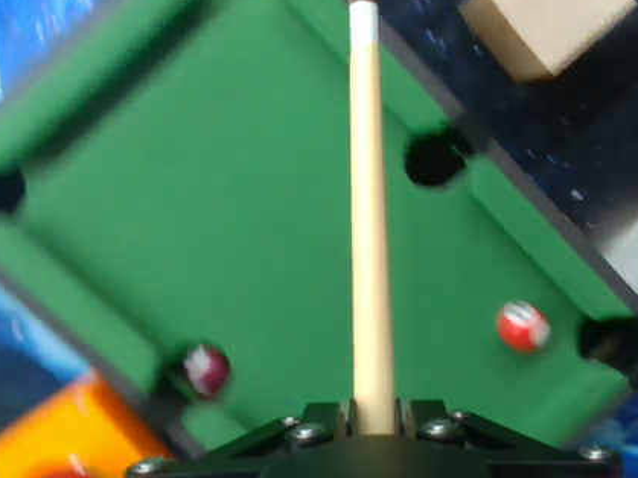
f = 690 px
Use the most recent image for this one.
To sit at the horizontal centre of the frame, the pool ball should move left.
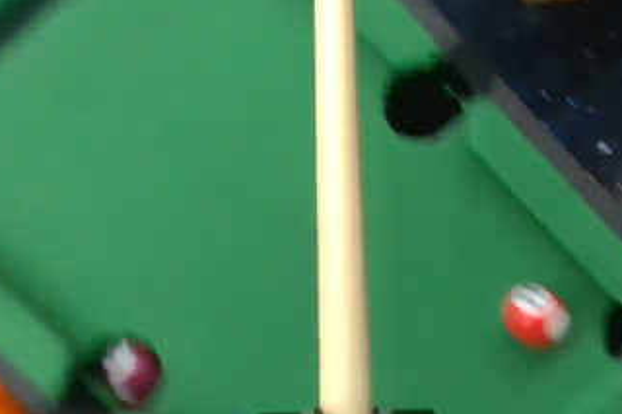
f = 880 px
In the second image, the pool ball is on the right.
